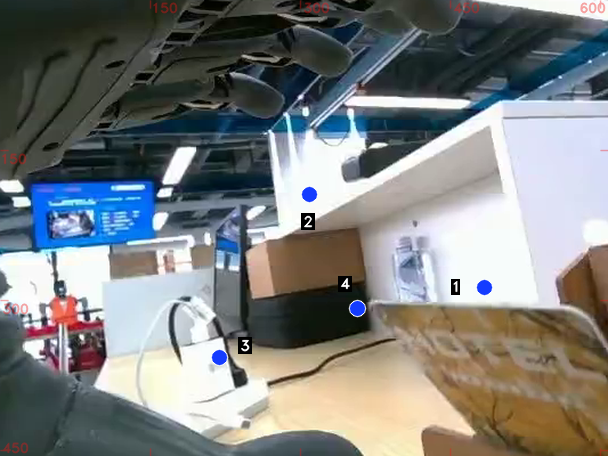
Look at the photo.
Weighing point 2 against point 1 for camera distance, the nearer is point 1.
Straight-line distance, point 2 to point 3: 165.4 inches.
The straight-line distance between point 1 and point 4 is 16.6 inches.
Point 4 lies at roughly 42.8 inches from the camera.
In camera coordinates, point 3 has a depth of 18.2 inches.
